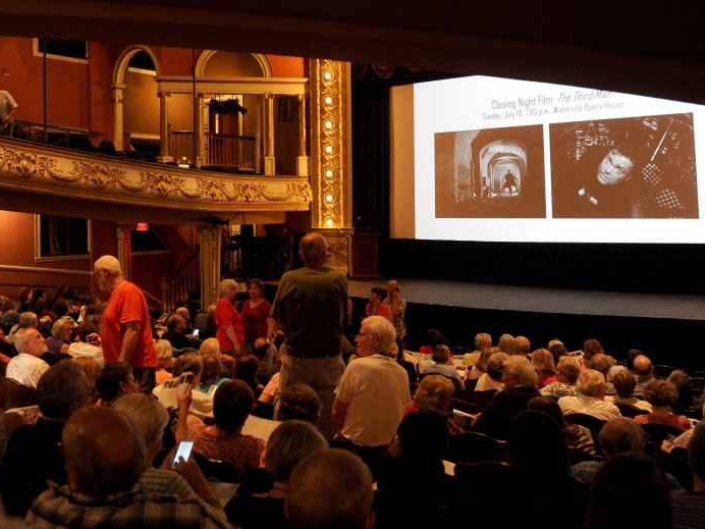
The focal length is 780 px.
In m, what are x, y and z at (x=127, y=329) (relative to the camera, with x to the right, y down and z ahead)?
(-1.34, 0.39, 4.56)

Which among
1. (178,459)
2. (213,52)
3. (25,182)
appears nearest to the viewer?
(178,459)

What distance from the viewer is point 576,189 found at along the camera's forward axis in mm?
13944

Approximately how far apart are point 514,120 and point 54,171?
8158 mm

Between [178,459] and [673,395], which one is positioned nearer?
[178,459]

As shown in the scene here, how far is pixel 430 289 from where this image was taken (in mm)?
14449

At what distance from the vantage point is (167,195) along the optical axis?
14.1 m

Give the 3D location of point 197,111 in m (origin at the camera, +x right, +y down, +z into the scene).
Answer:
(-3.40, -3.35, 16.81)

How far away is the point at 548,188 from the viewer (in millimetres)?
14269

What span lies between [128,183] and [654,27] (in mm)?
11567

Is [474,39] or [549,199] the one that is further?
[549,199]

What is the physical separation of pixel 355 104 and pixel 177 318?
10405mm

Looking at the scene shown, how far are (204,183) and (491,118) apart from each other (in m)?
5.59

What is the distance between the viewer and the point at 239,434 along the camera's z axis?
3.16 m

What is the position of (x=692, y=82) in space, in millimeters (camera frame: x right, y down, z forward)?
(1380, -743, 3262)

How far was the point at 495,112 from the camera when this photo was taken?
48.1 ft

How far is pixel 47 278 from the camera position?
51.1 feet

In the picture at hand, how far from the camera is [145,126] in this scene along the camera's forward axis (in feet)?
58.7

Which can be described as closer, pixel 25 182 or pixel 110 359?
pixel 110 359

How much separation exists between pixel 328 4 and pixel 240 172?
13.9 meters

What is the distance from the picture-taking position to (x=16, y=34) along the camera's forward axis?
3018mm

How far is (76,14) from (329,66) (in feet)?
46.4

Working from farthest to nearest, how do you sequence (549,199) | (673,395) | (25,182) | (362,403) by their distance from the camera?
(549,199)
(25,182)
(673,395)
(362,403)
